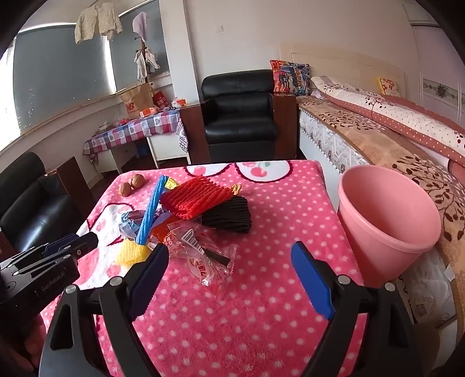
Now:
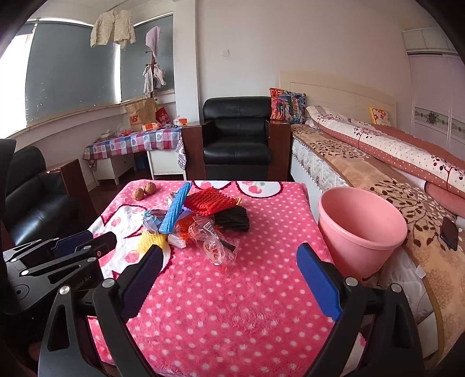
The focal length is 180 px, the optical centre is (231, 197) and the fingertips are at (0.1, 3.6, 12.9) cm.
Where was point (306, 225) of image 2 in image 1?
[325, 219]
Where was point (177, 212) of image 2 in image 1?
[150, 217]
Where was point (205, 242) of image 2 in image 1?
[187, 257]
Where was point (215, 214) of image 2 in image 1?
[202, 215]
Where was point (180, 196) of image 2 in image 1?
[155, 195]
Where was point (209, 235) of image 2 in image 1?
[191, 249]
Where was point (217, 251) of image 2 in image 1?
[204, 268]
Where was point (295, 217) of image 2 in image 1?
[310, 207]
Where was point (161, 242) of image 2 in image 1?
[140, 252]
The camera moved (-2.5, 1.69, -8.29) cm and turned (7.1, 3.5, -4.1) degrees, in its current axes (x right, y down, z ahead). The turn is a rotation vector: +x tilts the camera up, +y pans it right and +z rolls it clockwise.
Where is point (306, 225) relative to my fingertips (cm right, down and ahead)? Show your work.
Same point in image 1: (325, 219)
Lens distortion: large, but it has little effect on this depth
Corrected for the turn = (325, 219) rotated by (-7.1, -3.5, 4.1) degrees = (311, 247)
Parallax in y = 247 - 225 = 22 px
Pixels from centre = 247 - 197 = 50 px
Depth = (focal length * move down - pixels from centre * move ahead) / parallax = (180 * 1.69 - 50 * (-8.29)) / 22 = (304.2 - (-414.5)) / 22 = 718.7 / 22 = 32.7 cm
Right of the camera: about 14.7 cm
Down from the camera: about 5.6 cm
Offset = (right, down, depth) - fingertips = (14.7, 5.6, 32.7) - (0.1, 3.6, 12.9) = (14.6, 2.0, 19.8) cm
Between the fingers? no
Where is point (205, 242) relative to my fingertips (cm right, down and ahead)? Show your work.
Same point in image 1: (187, 257)
Lens distortion: small
Corrected for the turn = (187, 257) rotated by (-7.1, -3.5, 4.1) degrees = (167, 280)
Parallax in x = 167 - 205 = -38 px
Pixels from centre = 167 - 231 = -64 px
Depth = (focal length * move right - pixels from centre * move ahead) / parallax = (180 * (-2.5) - (-64) * (-8.29)) / (-38) = (-450 - 530.56) / (-38) = -980.56 / (-38) = 25.8 cm
Right of the camera: about -3.8 cm
Down from the camera: about 6.7 cm
Offset = (right, down, depth) - fingertips = (-3.8, 6.7, 25.8) - (0.1, 3.6, 12.9) = (-3.9, 3.1, 12.9) cm
Between the fingers? no
